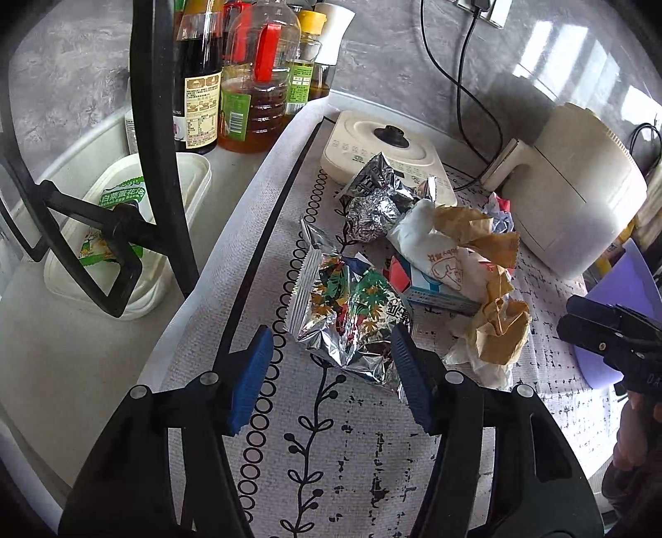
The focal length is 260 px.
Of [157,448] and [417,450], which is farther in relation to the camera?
[417,450]

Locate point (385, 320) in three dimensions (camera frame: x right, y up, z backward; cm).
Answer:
(3.6, -3.6, -16.3)

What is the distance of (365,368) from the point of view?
0.149 m

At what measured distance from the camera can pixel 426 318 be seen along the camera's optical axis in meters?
0.197

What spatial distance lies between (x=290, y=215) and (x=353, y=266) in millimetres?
90

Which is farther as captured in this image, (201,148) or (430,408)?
(201,148)

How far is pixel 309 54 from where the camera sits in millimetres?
247

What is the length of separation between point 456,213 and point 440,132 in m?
0.293

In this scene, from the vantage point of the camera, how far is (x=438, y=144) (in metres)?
0.404

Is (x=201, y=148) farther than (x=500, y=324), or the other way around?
(x=201, y=148)

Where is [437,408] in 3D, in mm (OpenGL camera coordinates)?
(33, -44, -64)

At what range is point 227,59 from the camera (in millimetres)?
188

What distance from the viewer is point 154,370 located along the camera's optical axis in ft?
0.326

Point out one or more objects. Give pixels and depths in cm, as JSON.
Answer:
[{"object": "shiny foil snack bag", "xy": [352, 318], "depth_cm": 15.2}, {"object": "white wrapper", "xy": [438, 252], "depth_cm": 20.2}, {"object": "plastic tub", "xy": [153, 281], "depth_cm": 13.2}, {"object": "patterned mat", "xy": [352, 455], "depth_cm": 12.1}, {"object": "black dish rack", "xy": [157, 145], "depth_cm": 5.8}]

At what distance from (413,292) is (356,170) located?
14.1 cm

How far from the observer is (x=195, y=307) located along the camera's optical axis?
0.126 metres

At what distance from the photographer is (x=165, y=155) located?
0.064m

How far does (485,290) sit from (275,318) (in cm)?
16.0
